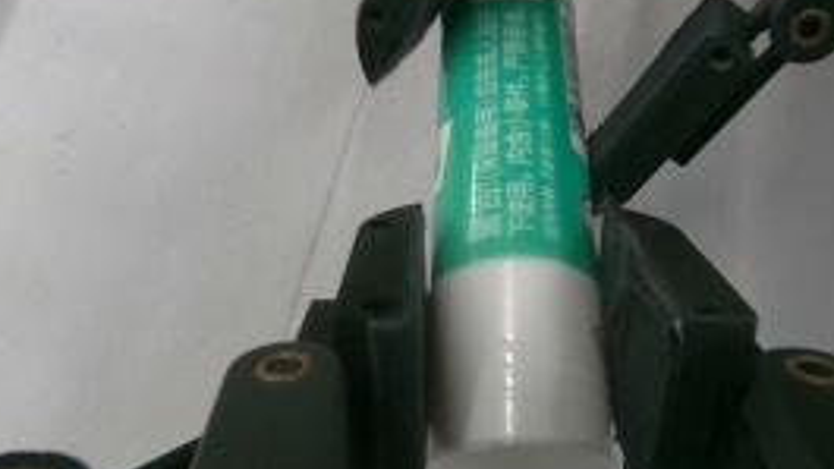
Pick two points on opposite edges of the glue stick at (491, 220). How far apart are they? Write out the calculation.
Physical span ≈ 2.0 cm
Edge pixels: (435, 220), (583, 220)
Span in pixels = 583 - 435 = 148 px
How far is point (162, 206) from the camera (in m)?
0.169
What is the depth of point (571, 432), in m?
0.082
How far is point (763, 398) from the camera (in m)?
0.073
